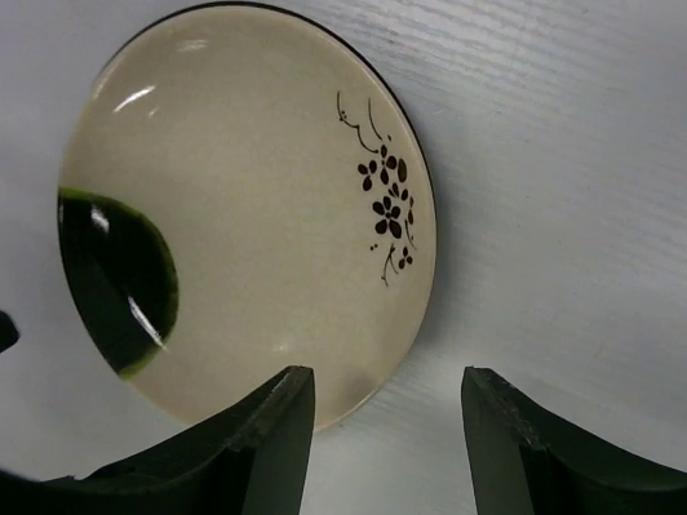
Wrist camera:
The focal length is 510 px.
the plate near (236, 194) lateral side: left
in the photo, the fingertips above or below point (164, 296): below
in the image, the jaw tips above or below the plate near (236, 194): below
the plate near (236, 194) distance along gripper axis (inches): 3
